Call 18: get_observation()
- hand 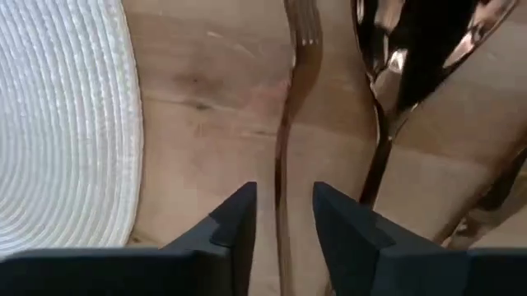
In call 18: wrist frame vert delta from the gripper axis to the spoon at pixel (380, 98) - 4.0 centimetres up
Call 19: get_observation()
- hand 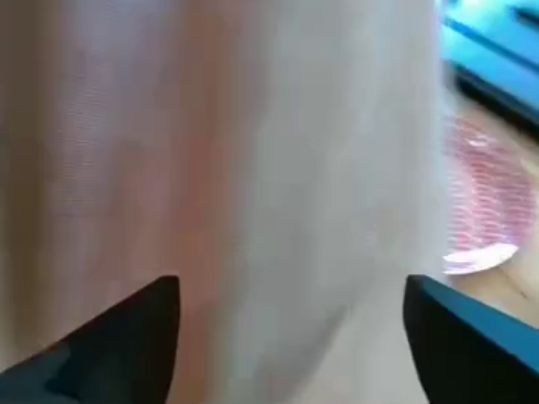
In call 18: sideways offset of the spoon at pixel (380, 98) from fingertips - 2.9 centimetres to the right
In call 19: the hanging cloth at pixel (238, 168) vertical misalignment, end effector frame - 2.0 centimetres up
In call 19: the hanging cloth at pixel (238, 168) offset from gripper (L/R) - 1.4 centimetres to the left
